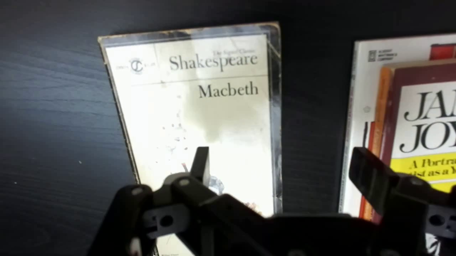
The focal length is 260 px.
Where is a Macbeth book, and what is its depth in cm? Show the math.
Location: (195, 75)
Opposite edges: (123, 130), (280, 118)
Apparent span = √((280 - 123)² + (130 - 118)²) = 157 px
Physical span ≈ 11.3 cm
Distance from the camera = focal length · physical span / apparent span = 260 · 11.3 / 157 = 18.7 cm
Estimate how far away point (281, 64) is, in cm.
17.9
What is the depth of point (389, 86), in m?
0.17
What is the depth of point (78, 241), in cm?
23.0
